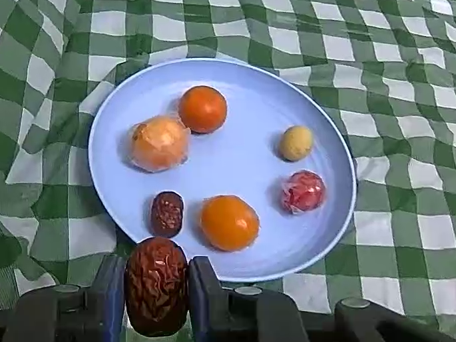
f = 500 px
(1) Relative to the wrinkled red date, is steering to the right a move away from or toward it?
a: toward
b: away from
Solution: b
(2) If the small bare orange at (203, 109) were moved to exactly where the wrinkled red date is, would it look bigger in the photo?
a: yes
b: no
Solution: a
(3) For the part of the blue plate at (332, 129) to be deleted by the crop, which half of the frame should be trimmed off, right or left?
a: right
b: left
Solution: a
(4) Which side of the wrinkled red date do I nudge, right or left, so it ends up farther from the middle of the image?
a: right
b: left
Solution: a
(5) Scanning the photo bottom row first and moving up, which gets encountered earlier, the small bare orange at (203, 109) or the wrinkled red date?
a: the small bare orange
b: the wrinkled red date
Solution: b
